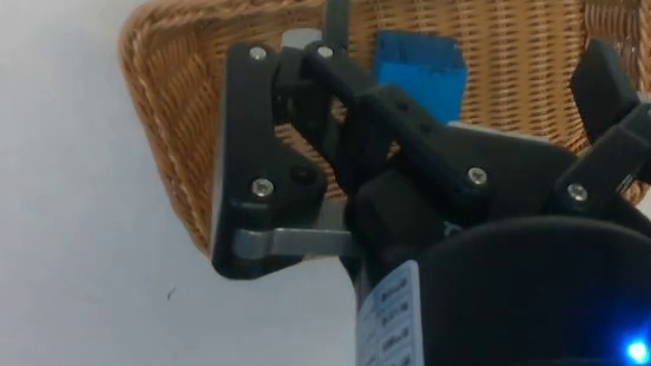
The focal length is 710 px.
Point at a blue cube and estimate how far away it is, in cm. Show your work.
Location: (426, 64)
Edge pixels: (373, 67), (464, 83)
Apparent size = √((464 − 373)² + (83 − 67)²) = 92 px
Physical size ≈ 5.3 cm
Distance from the camera = focal length × physical size / apparent size = 710 × 5.3 / 92 = 40.9 cm
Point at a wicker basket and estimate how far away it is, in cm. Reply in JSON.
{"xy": [523, 6], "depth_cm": 44.4}
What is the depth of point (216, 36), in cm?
43.6
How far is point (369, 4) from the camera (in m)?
0.436
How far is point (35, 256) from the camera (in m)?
0.535
